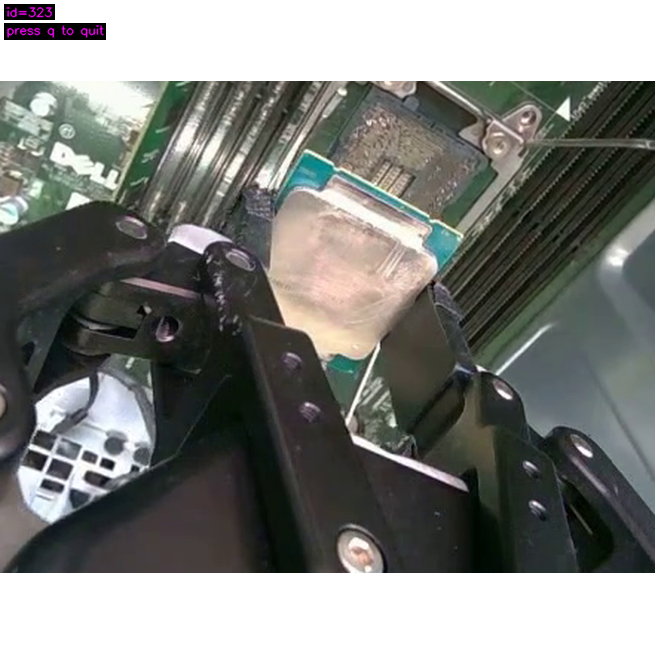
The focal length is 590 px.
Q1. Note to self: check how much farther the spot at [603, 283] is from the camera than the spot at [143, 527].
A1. around 17.6 cm

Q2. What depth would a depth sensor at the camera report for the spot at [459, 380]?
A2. around 12.5 cm

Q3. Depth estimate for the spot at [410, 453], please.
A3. around 12.6 cm

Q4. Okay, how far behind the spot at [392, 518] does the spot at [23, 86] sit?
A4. around 11.4 cm

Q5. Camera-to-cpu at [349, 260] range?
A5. around 14.2 cm

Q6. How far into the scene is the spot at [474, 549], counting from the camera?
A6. around 8.3 cm

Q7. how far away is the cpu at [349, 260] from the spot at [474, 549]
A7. around 7.7 cm

